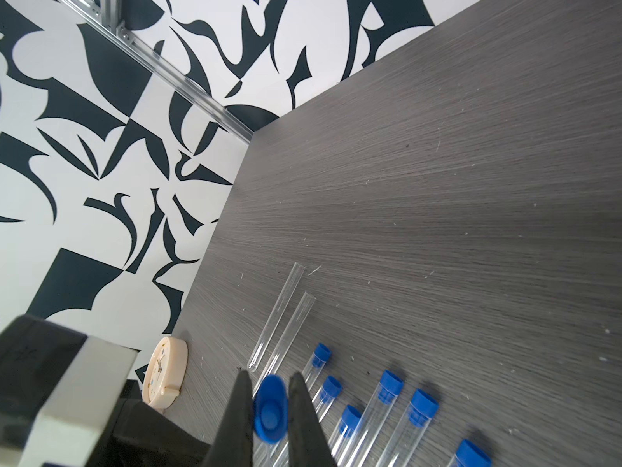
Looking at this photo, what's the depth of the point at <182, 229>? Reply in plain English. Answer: Its depth is about 686 mm.
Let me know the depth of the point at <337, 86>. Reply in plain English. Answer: 528 mm from the camera.
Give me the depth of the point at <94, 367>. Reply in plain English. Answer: Depth: 90 mm.
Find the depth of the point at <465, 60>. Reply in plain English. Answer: Depth: 320 mm.
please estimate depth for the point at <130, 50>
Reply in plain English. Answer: I'd say 589 mm.
